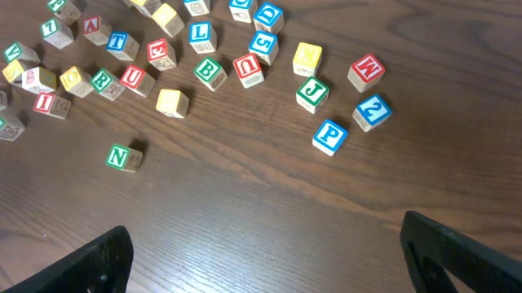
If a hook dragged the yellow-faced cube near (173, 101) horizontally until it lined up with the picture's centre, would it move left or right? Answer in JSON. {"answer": "right"}
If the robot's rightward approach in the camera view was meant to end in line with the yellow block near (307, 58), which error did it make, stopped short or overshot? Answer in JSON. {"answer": "stopped short"}
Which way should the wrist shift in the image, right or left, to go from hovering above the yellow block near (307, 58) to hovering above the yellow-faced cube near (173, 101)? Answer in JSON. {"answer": "left"}
